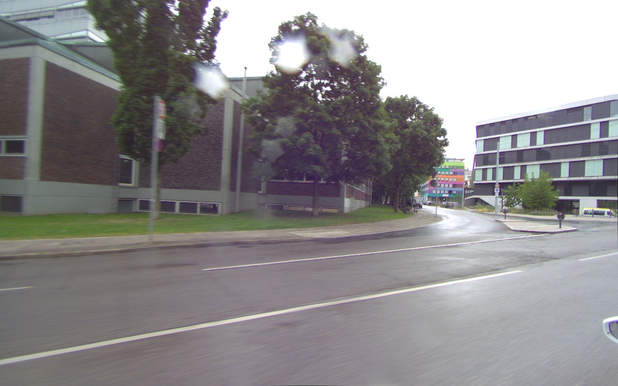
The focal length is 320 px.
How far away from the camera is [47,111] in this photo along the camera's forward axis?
16915 mm

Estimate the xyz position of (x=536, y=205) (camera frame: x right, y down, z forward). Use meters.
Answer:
(30.88, 1.29, 43.41)

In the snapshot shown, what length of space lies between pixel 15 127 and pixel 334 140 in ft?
55.1

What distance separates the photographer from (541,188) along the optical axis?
45472mm

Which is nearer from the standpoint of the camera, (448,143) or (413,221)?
(413,221)

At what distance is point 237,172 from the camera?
22.1 meters

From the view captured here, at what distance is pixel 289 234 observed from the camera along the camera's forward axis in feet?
41.5

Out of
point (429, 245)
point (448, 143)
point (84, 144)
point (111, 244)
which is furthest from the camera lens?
point (448, 143)

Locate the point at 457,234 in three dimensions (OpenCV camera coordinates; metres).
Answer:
(6.38, 1.67, 13.86)

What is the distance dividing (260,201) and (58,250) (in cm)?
1985

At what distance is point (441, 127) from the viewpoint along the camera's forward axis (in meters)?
27.9

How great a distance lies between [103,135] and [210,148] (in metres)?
6.63

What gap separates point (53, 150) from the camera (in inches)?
683

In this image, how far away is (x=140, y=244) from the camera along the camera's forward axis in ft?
30.8

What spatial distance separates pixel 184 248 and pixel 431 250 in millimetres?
7636

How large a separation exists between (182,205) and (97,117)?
23.9 feet

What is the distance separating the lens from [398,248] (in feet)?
33.3

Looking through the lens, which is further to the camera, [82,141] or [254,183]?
[254,183]

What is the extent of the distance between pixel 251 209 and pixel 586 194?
7022 centimetres

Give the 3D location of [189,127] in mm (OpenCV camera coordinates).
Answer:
(-6128, -3263, 15868)

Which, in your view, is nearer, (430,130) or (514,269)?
(514,269)

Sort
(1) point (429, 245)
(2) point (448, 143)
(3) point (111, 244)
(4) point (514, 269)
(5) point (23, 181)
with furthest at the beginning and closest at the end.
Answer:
(2) point (448, 143), (5) point (23, 181), (1) point (429, 245), (3) point (111, 244), (4) point (514, 269)

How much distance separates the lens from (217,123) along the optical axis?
21584 mm
